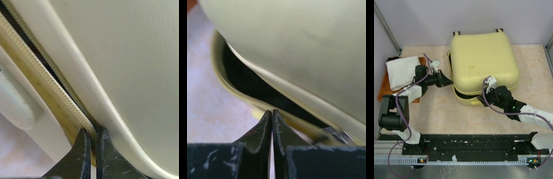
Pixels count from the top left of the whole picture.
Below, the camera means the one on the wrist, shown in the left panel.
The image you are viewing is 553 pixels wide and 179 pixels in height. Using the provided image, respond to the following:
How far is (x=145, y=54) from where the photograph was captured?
12.6 cm

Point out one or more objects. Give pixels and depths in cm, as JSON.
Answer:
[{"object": "zip track", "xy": [18, 56], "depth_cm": 12.6}]

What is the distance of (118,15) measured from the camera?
11.8 cm

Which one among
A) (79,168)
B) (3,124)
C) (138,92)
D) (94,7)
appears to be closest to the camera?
(79,168)

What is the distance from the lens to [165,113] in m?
0.14

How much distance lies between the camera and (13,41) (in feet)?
0.40

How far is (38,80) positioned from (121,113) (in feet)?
0.17

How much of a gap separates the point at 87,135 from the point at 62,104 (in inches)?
0.82

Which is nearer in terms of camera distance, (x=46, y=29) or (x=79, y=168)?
(x=79, y=168)

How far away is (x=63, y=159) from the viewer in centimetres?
9.6

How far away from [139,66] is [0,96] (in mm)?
73

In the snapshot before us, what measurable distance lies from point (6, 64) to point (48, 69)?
2.1cm

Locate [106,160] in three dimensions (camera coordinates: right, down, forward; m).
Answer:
(0.006, 0.027, 0.094)

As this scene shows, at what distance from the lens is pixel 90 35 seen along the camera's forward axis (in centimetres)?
12.3

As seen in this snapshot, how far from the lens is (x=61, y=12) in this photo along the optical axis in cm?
11.9

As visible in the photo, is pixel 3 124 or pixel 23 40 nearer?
pixel 23 40

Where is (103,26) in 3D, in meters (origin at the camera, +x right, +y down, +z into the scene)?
(0.006, -0.030, 0.121)

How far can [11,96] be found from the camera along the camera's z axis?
0.439 ft
